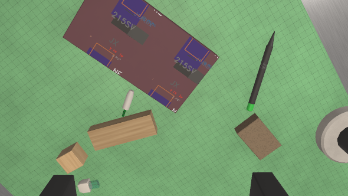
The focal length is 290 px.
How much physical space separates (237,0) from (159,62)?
0.135m

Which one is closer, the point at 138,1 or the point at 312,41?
the point at 138,1

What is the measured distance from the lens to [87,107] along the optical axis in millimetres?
434

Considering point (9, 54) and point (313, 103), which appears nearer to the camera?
point (9, 54)

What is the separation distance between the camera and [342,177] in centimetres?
48.3

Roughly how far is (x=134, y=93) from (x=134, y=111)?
0.094 feet

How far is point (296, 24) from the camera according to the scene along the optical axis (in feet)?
1.313

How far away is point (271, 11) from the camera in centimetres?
39.4

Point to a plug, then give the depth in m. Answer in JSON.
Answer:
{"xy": [127, 101], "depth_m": 0.421}

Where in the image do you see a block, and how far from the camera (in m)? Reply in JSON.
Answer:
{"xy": [122, 130], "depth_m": 0.424}

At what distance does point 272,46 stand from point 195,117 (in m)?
0.152

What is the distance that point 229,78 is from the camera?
424 mm

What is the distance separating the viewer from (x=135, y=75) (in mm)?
392

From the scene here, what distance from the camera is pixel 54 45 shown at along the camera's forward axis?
403 millimetres

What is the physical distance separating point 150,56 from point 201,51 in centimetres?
7.0

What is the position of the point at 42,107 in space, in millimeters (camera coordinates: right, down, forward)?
(-201, 14, 433)

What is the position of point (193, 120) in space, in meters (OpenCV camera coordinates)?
(0.031, 0.035, 0.445)

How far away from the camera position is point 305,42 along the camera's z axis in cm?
40.9

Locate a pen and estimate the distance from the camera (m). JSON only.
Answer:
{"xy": [260, 74], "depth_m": 0.413}

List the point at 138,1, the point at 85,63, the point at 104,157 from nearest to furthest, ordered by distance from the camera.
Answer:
1. the point at 138,1
2. the point at 85,63
3. the point at 104,157

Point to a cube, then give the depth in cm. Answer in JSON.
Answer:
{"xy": [72, 157], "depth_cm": 42.9}

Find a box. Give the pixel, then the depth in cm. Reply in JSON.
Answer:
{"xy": [141, 46], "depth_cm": 37.9}
